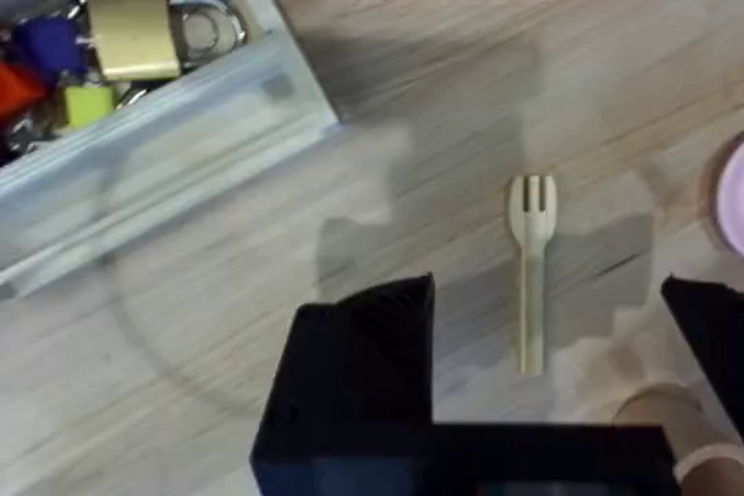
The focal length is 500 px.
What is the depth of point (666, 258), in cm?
28.9
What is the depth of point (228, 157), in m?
0.239
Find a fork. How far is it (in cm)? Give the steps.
Location: (531, 200)
Edge pixels: (533, 175), (533, 375)
Size in the image = 375 - 175 = 200 px
Physical size ≈ 11.3 cm
Distance from the camera = focal length * physical size / size in the image = 500 * 11.3 / 200 = 28.2 cm
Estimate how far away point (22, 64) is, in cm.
20.8
